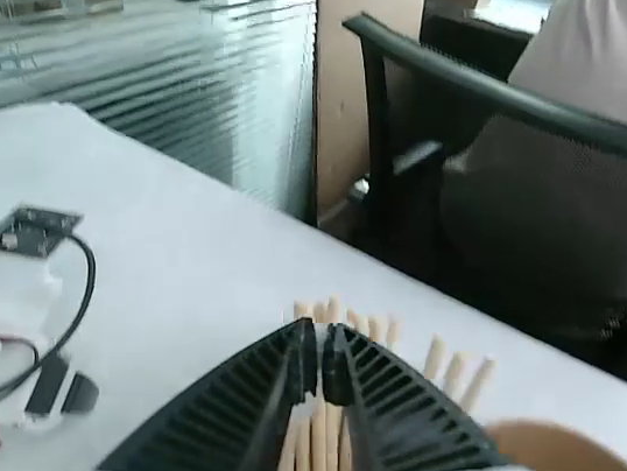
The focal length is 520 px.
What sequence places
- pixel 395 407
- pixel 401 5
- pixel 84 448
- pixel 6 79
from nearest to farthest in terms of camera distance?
pixel 395 407 → pixel 84 448 → pixel 6 79 → pixel 401 5

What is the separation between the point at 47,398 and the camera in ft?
0.96

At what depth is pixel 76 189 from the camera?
55.6cm

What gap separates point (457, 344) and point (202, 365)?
212 mm

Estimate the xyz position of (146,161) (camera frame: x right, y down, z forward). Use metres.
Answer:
(-0.190, -0.084, 0.613)

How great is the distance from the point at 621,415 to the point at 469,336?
131mm

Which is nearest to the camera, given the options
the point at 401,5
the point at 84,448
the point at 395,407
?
the point at 395,407

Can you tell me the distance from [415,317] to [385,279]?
53 millimetres

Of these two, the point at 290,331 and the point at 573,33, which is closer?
the point at 290,331

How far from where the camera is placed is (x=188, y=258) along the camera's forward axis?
493 mm

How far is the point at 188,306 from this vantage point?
1.464 feet

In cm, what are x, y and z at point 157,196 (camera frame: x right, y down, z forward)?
(-16.3, -4.1, 56.4)

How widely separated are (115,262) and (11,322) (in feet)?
0.65

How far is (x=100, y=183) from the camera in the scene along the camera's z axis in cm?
56.9

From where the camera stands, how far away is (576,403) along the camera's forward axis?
40.7 centimetres

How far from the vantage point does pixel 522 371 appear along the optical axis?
1.406 ft

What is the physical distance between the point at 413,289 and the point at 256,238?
0.16 m

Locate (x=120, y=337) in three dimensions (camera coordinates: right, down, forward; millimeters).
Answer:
(-148, 79, 413)

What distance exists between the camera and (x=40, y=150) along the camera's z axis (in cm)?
60.2

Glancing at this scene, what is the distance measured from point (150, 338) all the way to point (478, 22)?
1.36m

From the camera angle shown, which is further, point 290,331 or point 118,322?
point 118,322

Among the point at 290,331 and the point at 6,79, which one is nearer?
the point at 290,331

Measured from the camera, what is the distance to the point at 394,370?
110 millimetres
